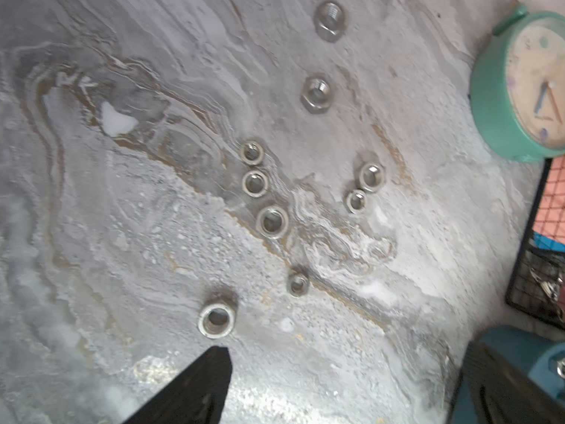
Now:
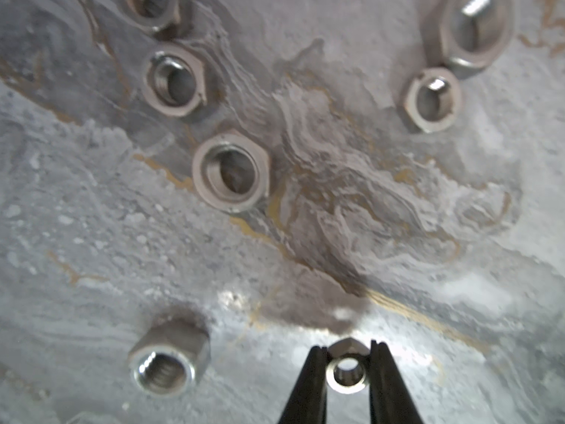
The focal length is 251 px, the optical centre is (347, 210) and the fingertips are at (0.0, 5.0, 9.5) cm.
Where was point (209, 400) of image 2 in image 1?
[228, 350]
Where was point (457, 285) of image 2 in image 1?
[369, 288]
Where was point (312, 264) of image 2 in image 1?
[299, 270]
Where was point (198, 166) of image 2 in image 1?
[260, 217]
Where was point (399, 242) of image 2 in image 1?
[341, 262]
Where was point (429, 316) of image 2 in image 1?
[355, 305]
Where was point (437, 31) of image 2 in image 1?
[358, 177]
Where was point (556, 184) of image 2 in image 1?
[412, 241]
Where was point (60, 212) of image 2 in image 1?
[179, 232]
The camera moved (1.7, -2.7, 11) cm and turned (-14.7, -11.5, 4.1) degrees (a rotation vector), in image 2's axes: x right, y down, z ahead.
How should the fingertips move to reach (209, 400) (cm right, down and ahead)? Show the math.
Same point in image 1: (228, 350)
Lens distortion: small
Without the rotation = (228, 350) rotated by (14.7, 11.5, -4.1) degrees = (300, 274)
Parallax in y = 274 - 400 = -126 px
Pixels from centre = 274 - 210 = 64 px
Depth = (focal length * move down - pixels from centre * move ahead) / parallax = (251 * (-2.7) - 64 * 11) / (-126) = (-677.7 - 704) / (-126) = -1381.7 / (-126) = 11.0 cm
Right of the camera ≈ -6.1 cm
Down from the camera ≈ 7.8 cm
Offset = (right, down, depth) - fingertips = (-6.1, 7.8, 11.0) - (0.0, 5.0, 9.5) = (-6.1, 2.8, 1.5) cm
Between the fingers? no
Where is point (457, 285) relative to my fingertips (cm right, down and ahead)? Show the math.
Same point in image 1: (369, 288)
Lens distortion: small, but non-square pixels can throw off triangulation
Estimated depth ≈ 10.8 cm
Right of the camera ≈ 4.8 cm
Down from the camera ≈ 3.0 cm
Offset = (right, down, depth) - fingertips = (4.8, 3.0, 10.8) - (0.0, 5.0, 9.5) = (4.8, -2.0, 1.3) cm
Between the fingers? no
